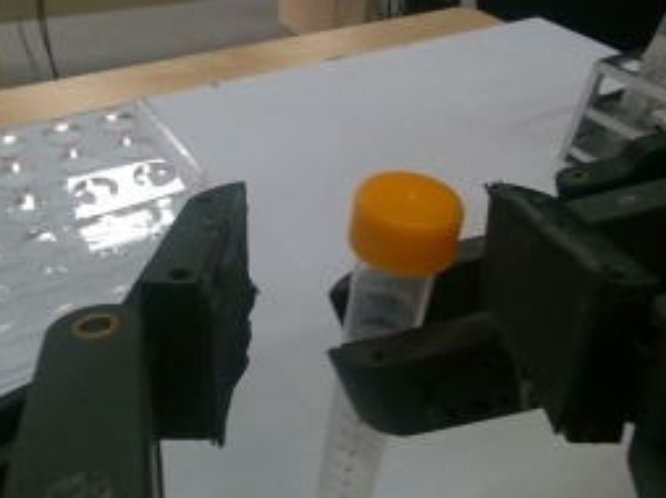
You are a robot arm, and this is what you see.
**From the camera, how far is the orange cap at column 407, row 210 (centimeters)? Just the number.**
10.8

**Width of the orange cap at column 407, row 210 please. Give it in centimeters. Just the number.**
2.0

